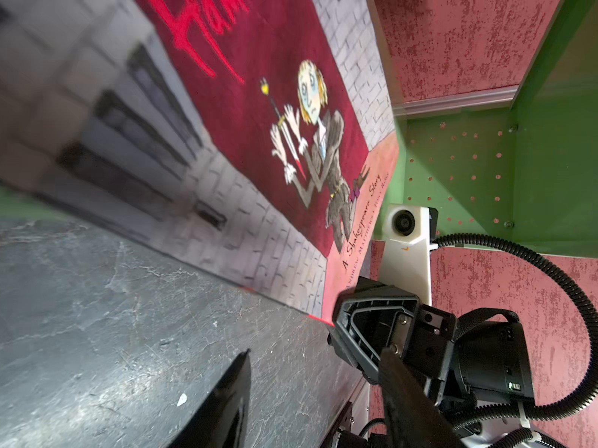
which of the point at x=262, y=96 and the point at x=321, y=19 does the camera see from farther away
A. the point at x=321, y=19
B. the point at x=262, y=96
A. the point at x=321, y=19
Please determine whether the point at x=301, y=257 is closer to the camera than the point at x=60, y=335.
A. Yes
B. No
A. Yes
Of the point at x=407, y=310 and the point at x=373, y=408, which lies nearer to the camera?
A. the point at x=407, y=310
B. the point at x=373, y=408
A. the point at x=407, y=310
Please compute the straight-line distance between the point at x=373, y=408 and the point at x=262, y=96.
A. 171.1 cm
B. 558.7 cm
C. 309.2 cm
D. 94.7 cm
D. 94.7 cm
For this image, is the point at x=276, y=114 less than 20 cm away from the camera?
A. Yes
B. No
A. Yes
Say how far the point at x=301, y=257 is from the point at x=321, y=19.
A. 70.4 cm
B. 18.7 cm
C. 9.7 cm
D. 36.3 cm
C. 9.7 cm
